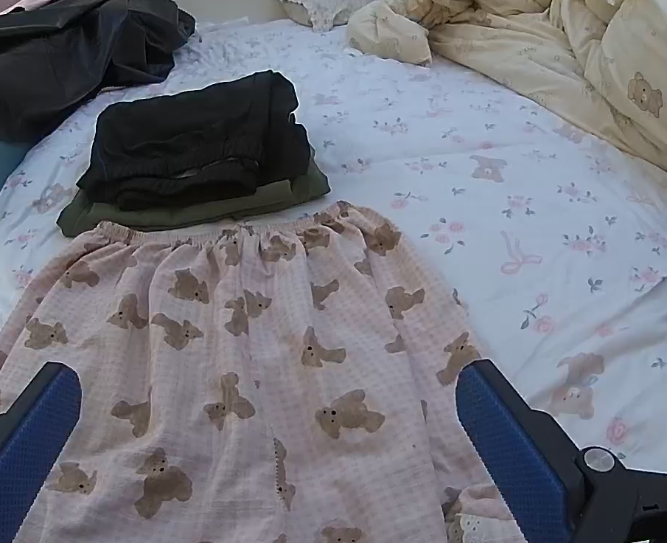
Prompt: Which of pixel (94,8) and pixel (189,134) is at the front, depth-wise?
Response: pixel (189,134)

Prompt: For this image, determine the depth of pixel (340,243). (Unit: cm)
Response: 46.5 centimetres

Prompt: 33 centimetres: is pixel (152,141) farther than that from the camera? Return a boolean.
Response: true

